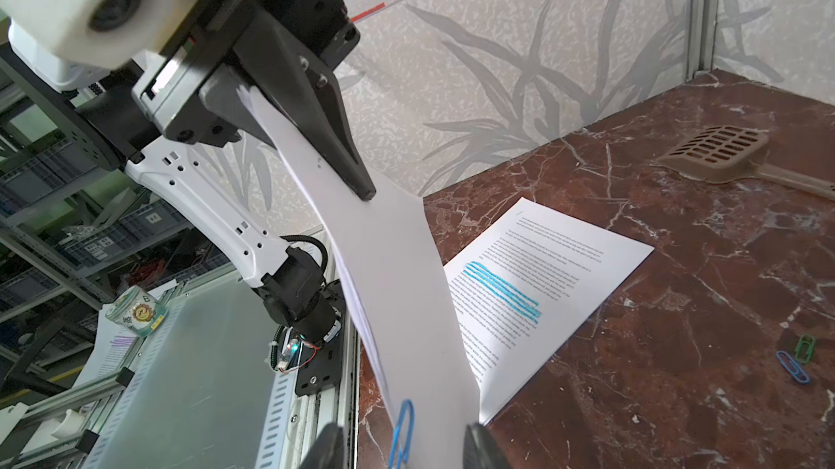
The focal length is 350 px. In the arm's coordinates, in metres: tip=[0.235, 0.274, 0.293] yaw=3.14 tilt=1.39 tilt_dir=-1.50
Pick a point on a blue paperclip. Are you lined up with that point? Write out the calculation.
Blue paperclip: at (790, 363)
Where the gripper would land, going straight down: (423, 461)
Error right in the picture ~ 0.242 m
Error up in the picture ~ 0.132 m
Picture right, in the arm's axes = (cos(yaw), sin(yaw)) = (cos(3.14), sin(3.14)) = (-1.000, 0.002)
Picture up, in the arm's axes = (-sin(yaw), cos(yaw)) = (-0.002, -1.000)
Move = error right * picture right + error up * picture up = 0.242 * (-1.000, 0.002) + 0.132 * (-0.002, -1.000) = (-0.242, -0.132) m
New position = tip + move = (0.235, 0.274) + (-0.242, -0.132) = (-0.007, 0.142) m
Distance to move = sqrt((-0.242)**2 + (-0.132)**2) = 0.276 m
Lined up (within 0.02 m)? 0.276 >= 0.02, so no
